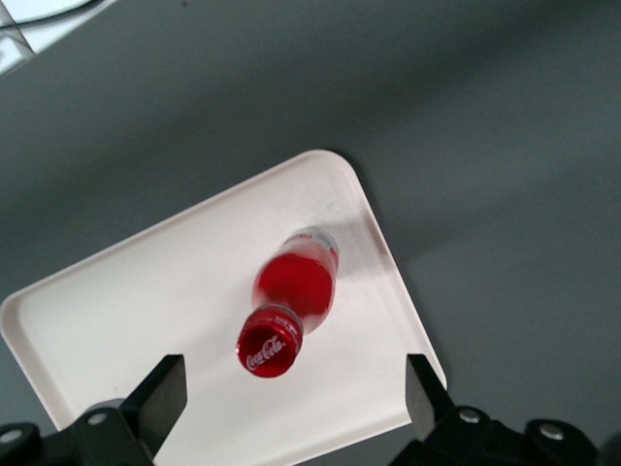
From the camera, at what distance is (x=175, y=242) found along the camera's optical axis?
1.112ft

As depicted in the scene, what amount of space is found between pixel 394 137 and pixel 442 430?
26.2 centimetres

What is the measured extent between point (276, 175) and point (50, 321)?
0.864ft

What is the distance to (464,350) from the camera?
13.54 inches

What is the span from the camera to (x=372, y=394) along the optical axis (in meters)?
0.354

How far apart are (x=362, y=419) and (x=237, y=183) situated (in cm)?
25.3

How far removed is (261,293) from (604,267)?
0.304 meters

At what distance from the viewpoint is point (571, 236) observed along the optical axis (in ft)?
1.053

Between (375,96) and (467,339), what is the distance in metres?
0.231

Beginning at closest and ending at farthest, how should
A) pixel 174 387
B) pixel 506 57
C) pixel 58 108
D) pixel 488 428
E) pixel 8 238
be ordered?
pixel 488 428 → pixel 174 387 → pixel 506 57 → pixel 58 108 → pixel 8 238

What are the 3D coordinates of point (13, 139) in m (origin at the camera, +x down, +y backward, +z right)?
(-0.084, -0.331, -0.270)

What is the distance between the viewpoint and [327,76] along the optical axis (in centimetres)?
30.9

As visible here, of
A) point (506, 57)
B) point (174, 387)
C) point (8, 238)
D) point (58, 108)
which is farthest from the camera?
point (8, 238)

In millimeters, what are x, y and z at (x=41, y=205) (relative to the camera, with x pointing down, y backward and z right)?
(-26, -341, -252)

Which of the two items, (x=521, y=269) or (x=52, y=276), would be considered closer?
(x=521, y=269)

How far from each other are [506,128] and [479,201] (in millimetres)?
63

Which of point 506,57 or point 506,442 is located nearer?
point 506,442

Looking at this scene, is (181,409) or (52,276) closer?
(181,409)

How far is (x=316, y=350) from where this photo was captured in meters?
0.350

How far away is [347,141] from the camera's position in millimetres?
317

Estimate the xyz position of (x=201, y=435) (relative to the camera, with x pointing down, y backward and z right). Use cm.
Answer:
(20.3, -37.3, -11.4)

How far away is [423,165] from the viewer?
0.317 m

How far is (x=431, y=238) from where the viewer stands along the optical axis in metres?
0.328
